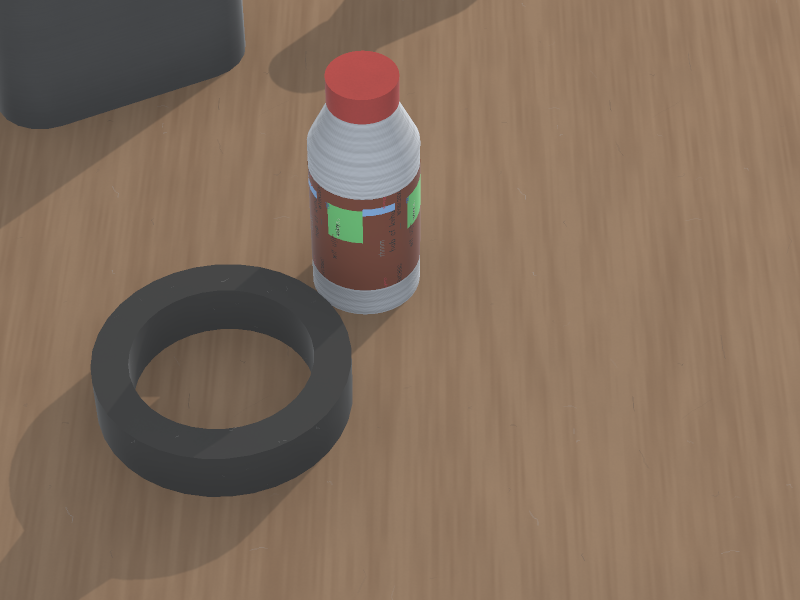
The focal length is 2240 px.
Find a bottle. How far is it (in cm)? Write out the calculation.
Pixel: (364, 188)
Edges: (309, 182), (419, 182)
Apparent span = 419 - 309 = 110 px
Actual span: about 4.5 cm
Depth = focal length * actual span / apparent span = 2240 * 4.5 / 110 = 91.6 cm
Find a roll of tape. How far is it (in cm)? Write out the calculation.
Pixel: (228, 449)
Edges: (94, 397), (351, 363)
Apparent span = sqrt((351 - 94)^2 + (397 - 363)^2) = 259 px
Actual span: about 10.5 cm
Depth = focal length * actual span / apparent span = 2240 * 10.5 / 259 = 90.8 cm
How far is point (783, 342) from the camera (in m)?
0.95
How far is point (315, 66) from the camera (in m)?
1.08
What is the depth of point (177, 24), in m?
1.04
